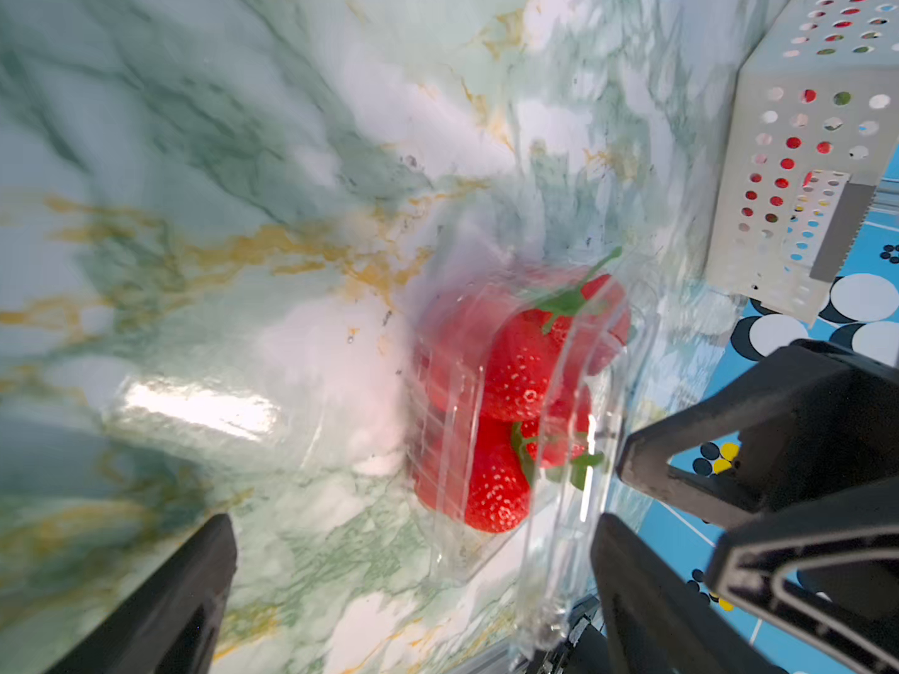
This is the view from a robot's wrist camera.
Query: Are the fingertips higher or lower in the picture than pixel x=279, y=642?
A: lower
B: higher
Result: B: higher
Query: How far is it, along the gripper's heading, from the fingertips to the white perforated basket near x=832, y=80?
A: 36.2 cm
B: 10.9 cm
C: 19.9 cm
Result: C: 19.9 cm
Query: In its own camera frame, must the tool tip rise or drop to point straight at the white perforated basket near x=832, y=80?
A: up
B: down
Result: A: up
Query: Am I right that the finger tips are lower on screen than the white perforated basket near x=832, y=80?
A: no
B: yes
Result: B: yes
